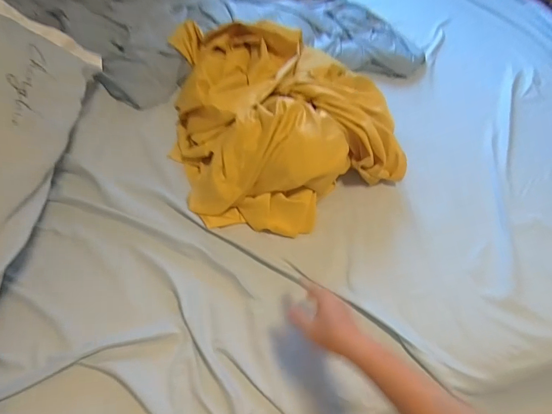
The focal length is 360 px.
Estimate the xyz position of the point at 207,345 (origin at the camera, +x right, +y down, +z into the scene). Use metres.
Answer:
(-0.105, 0.212, 0.555)

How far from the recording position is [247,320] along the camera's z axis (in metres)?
0.58

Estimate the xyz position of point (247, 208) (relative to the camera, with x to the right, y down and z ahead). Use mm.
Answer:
(-54, 2, 687)

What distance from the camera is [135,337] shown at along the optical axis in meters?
0.56

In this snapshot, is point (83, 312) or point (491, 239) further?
point (491, 239)

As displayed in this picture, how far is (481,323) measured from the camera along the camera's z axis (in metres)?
0.62

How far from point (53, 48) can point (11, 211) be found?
1.108ft

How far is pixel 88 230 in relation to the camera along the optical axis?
65.1 cm

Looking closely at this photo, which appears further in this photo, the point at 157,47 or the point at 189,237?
the point at 157,47

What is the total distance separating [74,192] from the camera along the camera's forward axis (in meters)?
0.69

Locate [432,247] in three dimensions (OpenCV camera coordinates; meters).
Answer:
(0.314, 0.080, 0.724)

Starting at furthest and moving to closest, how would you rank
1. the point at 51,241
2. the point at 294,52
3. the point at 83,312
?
the point at 294,52 > the point at 51,241 > the point at 83,312

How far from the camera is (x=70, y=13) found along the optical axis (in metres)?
0.96

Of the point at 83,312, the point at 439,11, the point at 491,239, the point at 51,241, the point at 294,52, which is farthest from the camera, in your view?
the point at 439,11

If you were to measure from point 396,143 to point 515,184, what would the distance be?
30.8 cm

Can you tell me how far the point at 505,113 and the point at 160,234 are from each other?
898 mm

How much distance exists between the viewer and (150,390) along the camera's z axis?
511 mm

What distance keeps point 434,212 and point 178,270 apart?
1.783 ft

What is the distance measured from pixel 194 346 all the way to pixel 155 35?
746 mm

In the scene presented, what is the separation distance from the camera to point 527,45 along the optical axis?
1.14m

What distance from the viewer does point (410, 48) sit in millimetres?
1053

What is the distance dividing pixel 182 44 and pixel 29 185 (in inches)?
18.75

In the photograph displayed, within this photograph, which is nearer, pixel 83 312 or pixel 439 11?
pixel 83 312
